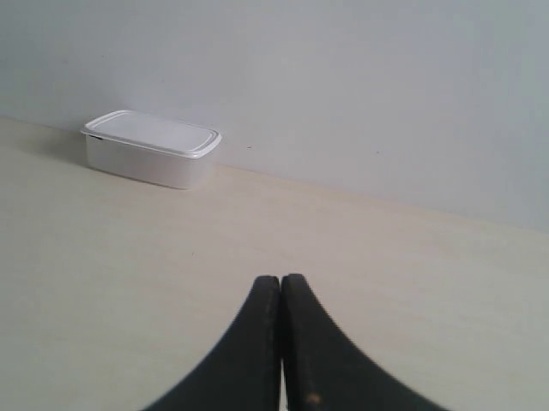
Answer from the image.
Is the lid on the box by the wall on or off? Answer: The lid is on, so the box is closed.
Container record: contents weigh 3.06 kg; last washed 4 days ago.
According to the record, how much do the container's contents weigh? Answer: 3.06 kg
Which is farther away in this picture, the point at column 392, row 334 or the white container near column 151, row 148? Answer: the white container near column 151, row 148
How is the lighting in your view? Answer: Soft and rather dim.
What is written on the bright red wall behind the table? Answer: The wall is pale grey, not red, and has no visible writing.
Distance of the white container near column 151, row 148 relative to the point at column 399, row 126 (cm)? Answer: 38.7 centimetres
